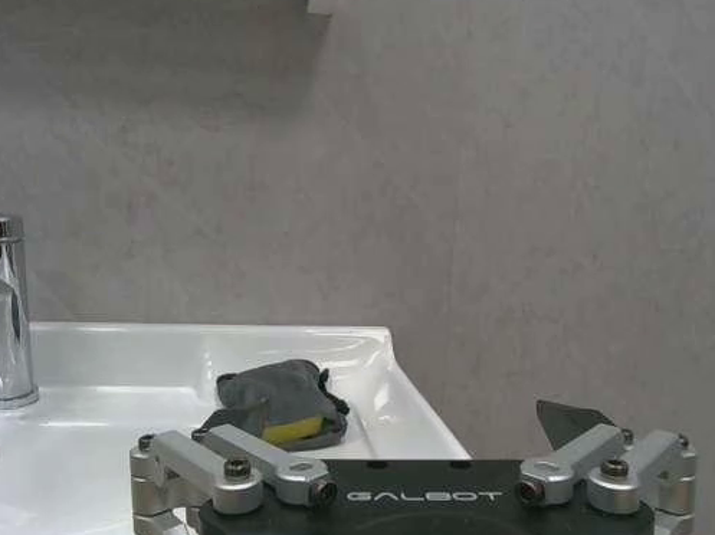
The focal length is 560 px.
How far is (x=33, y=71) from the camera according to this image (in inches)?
23.77

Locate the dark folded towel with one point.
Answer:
[275, 404]

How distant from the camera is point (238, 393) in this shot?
0.56m

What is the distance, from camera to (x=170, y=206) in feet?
2.10

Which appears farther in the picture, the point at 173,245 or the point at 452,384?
the point at 452,384

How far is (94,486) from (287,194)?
0.36 meters

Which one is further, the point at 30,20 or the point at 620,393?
the point at 620,393

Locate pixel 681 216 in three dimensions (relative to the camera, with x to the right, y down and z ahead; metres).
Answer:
(0.443, -0.070, 0.754)

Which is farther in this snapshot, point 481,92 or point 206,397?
point 481,92

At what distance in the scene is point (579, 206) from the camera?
72.6 centimetres

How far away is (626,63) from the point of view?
0.71m

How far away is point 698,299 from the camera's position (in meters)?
0.77

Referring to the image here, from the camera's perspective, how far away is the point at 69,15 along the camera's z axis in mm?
603

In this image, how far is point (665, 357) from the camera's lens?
0.77 metres

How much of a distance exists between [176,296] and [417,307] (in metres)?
0.29

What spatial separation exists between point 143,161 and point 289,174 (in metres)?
0.16

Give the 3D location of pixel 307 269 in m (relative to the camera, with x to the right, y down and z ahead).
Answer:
(-0.060, 0.004, 0.675)

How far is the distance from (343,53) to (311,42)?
3.8cm
